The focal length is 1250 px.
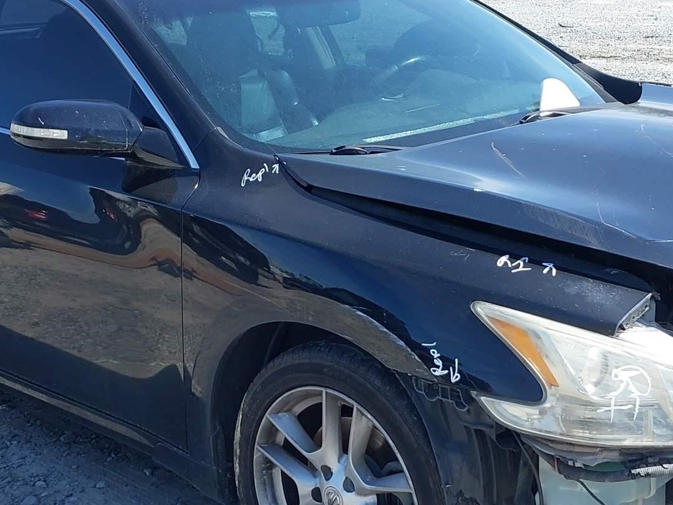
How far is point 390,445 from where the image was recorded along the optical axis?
3.27 m

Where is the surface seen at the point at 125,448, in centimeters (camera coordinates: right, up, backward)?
(-82, -77, -484)

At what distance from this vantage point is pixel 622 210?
3.24m

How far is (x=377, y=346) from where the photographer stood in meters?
3.18

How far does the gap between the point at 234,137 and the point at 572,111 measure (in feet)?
4.06

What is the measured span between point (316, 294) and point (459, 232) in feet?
1.36

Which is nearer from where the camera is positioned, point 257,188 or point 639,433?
point 639,433

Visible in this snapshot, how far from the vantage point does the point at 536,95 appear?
438 centimetres

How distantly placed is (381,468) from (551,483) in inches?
22.1

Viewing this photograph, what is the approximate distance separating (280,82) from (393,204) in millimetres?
847

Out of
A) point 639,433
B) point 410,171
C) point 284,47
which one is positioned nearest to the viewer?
point 639,433

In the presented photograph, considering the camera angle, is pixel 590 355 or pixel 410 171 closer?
pixel 590 355

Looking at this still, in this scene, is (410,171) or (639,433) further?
(410,171)

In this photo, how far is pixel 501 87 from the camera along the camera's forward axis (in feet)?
14.4

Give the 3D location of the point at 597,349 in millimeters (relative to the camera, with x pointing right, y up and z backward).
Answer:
(606, -226, -2907)

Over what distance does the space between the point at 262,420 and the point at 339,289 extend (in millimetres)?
515

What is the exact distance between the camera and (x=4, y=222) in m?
4.32

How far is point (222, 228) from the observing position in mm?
3614

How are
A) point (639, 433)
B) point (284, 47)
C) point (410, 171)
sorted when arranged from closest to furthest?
1. point (639, 433)
2. point (410, 171)
3. point (284, 47)

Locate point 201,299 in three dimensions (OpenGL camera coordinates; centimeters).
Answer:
(-40, -14, -368)

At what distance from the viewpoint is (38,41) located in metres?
4.39

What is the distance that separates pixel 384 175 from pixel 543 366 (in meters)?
0.80

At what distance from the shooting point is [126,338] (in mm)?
3963
